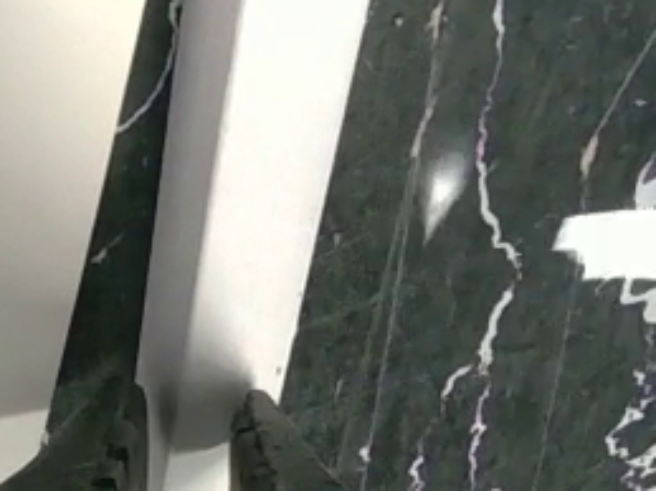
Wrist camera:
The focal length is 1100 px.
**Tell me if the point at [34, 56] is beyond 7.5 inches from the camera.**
no

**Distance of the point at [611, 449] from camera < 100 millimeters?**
no

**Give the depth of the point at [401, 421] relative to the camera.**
19.3 centimeters

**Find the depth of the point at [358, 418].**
18.7 centimeters

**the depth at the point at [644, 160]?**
18.3 centimeters

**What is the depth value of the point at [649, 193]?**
18.9 centimeters

